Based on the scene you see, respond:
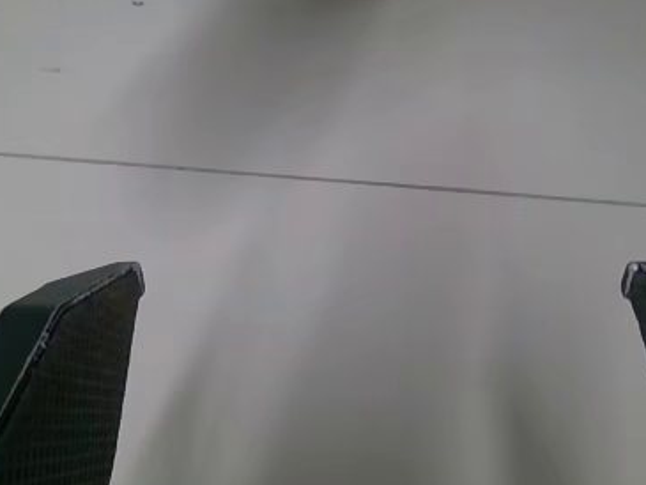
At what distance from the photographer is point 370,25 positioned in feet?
1.122

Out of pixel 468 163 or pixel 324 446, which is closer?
pixel 324 446

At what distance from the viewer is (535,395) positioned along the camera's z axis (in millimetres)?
192

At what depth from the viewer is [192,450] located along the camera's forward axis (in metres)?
0.186

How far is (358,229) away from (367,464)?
0.297 feet

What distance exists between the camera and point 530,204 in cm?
25.0

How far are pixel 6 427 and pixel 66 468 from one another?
13 mm

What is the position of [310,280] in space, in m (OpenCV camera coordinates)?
(-0.004, 0.012, 0.229)

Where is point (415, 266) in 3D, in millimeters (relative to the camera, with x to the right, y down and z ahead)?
(30, 8, 231)

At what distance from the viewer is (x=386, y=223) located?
0.248 metres

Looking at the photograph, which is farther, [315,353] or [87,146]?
[87,146]

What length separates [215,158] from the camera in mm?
278

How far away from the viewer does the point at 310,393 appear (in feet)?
0.647

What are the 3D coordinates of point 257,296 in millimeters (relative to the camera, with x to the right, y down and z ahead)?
(-21, 18, 226)

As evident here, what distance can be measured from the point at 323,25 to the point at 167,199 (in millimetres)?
133

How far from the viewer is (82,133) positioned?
0.968 ft

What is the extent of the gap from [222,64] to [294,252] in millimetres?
126

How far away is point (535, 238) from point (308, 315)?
81mm

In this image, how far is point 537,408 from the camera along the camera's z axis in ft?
0.619

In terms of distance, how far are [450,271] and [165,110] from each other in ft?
0.485
